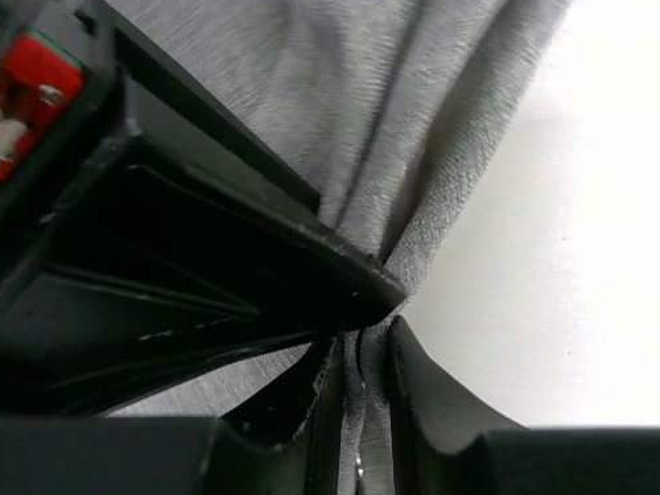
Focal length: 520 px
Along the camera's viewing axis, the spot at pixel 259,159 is 4.9 inches out.
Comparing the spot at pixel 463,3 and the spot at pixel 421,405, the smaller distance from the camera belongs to the spot at pixel 421,405.
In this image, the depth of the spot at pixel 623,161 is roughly 4.6 inches.
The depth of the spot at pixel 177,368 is 4.3 inches.
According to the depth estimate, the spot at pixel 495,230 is 5.2 inches from the camera.
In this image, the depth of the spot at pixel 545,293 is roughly 5.2 inches.
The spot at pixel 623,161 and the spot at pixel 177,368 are 4.3 inches apart.
